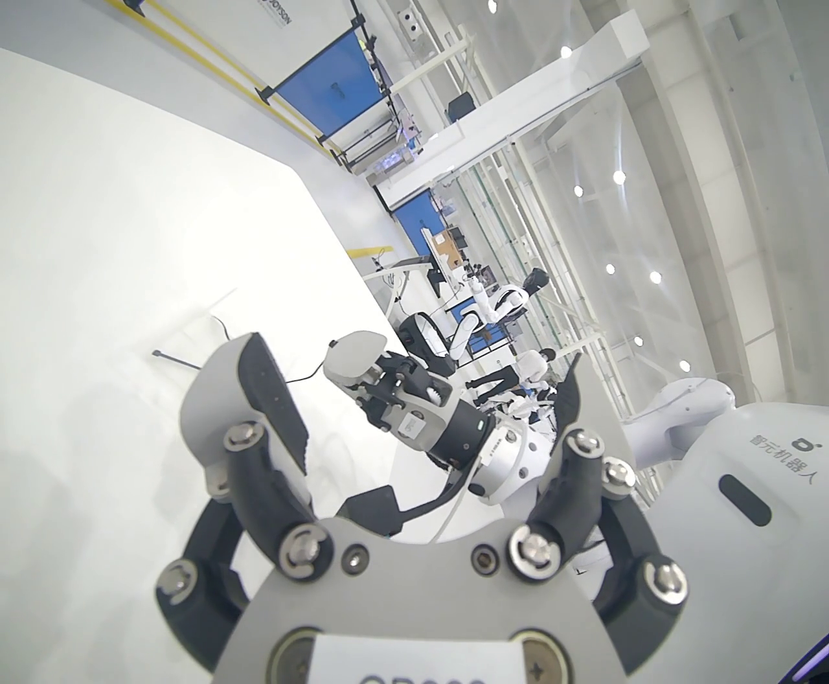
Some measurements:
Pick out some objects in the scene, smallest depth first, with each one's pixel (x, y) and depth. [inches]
- brown cardboard box: [444, 244], 105.0 in
- white humanoid robot: [421, 337], 108.4 in
- blue partition panel: [338, 85], 118.4 in
- blue partition panel: [420, 212], 225.8 in

